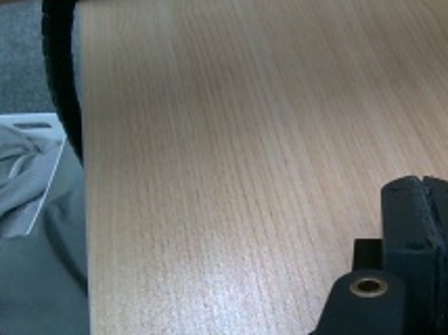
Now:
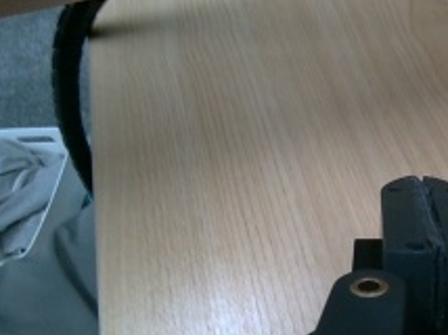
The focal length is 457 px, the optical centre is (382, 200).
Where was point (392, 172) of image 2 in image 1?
[401, 142]
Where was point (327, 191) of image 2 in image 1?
[331, 162]
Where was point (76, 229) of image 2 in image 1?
[68, 207]
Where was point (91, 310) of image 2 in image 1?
[80, 287]
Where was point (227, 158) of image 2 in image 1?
[224, 127]
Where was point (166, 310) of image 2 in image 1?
[160, 286]
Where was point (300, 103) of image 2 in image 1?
[302, 71]
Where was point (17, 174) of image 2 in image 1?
[14, 161]
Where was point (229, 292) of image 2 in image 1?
[227, 267]
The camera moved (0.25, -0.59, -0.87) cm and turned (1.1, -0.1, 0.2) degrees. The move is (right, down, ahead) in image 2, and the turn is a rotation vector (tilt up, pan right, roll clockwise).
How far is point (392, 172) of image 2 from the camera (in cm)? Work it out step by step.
In image 1: (401, 142)
Lens distortion: small
Corrected for the turn = (401, 142) rotated by (-1.1, 0.1, -0.2) degrees = (402, 151)
Parallax in y = 151 - 172 = -21 px
Pixels from centre = 151 - 200 = -49 px
Depth = (focal length * move down - pixels from centre * move ahead) / parallax = (457 * (-0.59) - (-49) * (-0.87)) / (-21) = (-269.63 - 42.63) / (-21) = -312.26 / (-21) = 14.9 cm
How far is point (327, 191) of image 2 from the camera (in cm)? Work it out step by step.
In image 1: (331, 162)
Lens distortion: small
Corrected for the turn = (331, 162) rotated by (-1.1, 0.1, -0.2) degrees = (332, 171)
Parallax in y = 171 - 191 = -20 px
Pixels from centre = 171 - 200 = -29 px
Depth = (focal length * move down - pixels from centre * move ahead) / parallax = (457 * (-0.59) - (-29) * (-0.87)) / (-20) = (-269.63 - 25.23) / (-20) = -294.86 / (-20) = 14.7 cm
